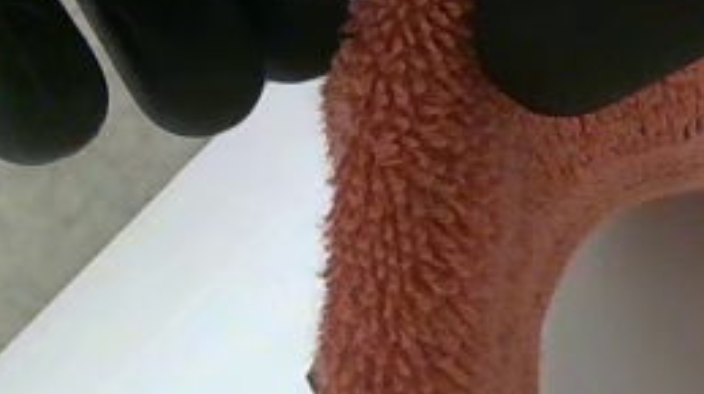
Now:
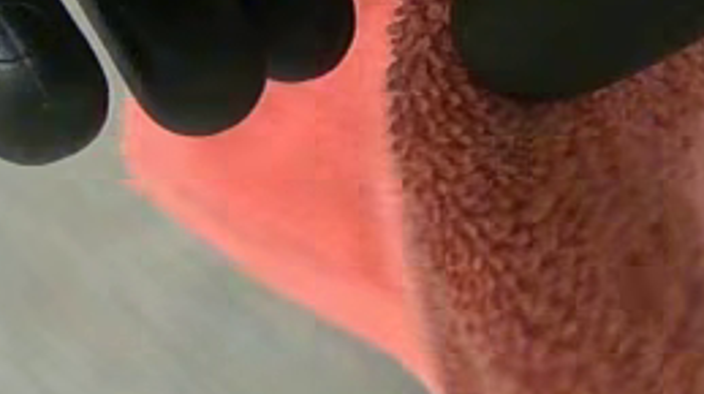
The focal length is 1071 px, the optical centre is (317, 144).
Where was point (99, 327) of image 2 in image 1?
out of view
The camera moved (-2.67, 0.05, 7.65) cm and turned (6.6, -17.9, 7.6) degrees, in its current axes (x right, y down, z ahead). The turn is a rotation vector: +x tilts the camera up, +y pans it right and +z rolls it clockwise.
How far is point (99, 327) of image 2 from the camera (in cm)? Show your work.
Same point in image 1: out of view, so can't triangulate
Depth ~ 60.3 cm
